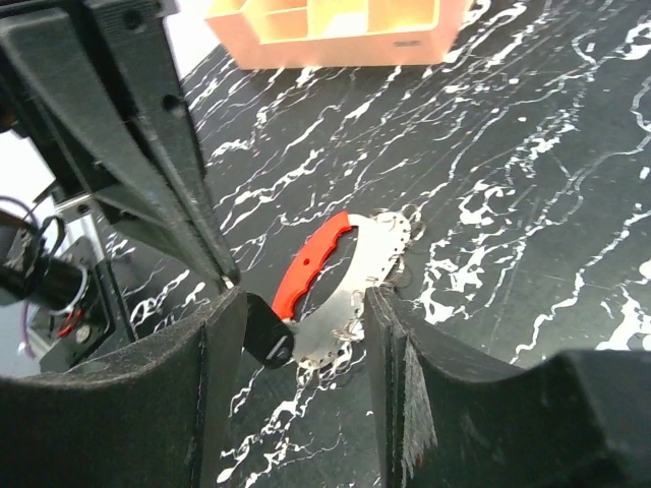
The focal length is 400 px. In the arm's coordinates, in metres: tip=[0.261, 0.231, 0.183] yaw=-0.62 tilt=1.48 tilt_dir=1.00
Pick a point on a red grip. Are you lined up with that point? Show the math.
Red grip: pixel (310, 258)
Going straight down, the gripper lands at: (418, 392)
Error right in the image ≈ -0.079 m
Error up in the image ≈ 0.124 m
Image right, in the arm's axes = (cos(yaw), sin(yaw)) = (cos(-0.62), sin(-0.62)) = (0.814, -0.581)
Image up, in the arm's axes = (-sin(yaw), cos(yaw)) = (0.581, 0.814)
Move = error right × image right + error up × image up = -0.079 × (0.814, -0.581) + 0.124 × (0.581, 0.814) = (0.008, 0.147) m
New position = tip + move = (0.261, 0.231) + (0.008, 0.147) = (0.269, 0.378) m
Distance to move = √(0.008² + 0.147²) = 0.147 m
Lined up (within 0.02 m)? 0.147 ≥ 0.02, so no
